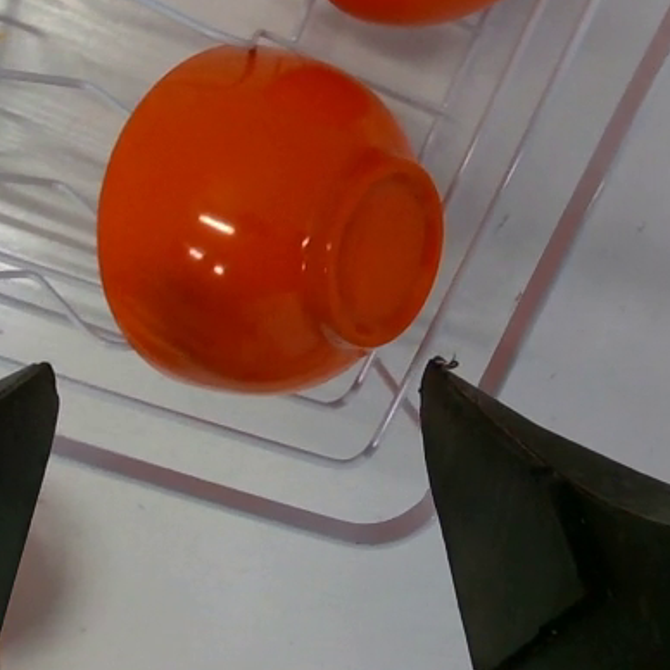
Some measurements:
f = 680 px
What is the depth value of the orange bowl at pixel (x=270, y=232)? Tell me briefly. The orange bowl at pixel (x=270, y=232) lies at roughly 172 millimetres from the camera.
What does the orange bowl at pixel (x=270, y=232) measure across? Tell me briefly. Edge to edge, the orange bowl at pixel (x=270, y=232) spans 96 millimetres.
